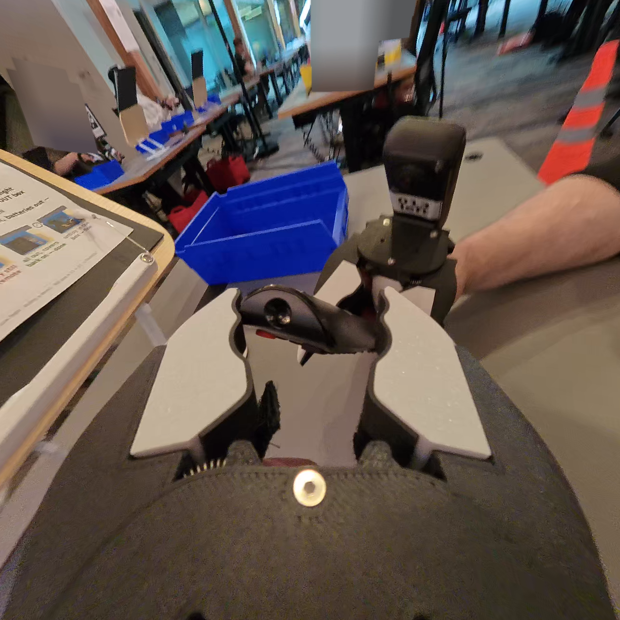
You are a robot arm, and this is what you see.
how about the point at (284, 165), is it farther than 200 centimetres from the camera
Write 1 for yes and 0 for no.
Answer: 1
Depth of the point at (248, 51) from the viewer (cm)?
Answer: approximately 438.5 centimetres
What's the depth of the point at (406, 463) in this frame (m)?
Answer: approximately 0.067 metres
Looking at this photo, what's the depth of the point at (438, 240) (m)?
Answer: approximately 0.209 metres
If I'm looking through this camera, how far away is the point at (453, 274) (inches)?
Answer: approximately 7.7 inches
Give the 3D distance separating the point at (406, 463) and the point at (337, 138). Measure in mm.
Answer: approximately 3596 millimetres
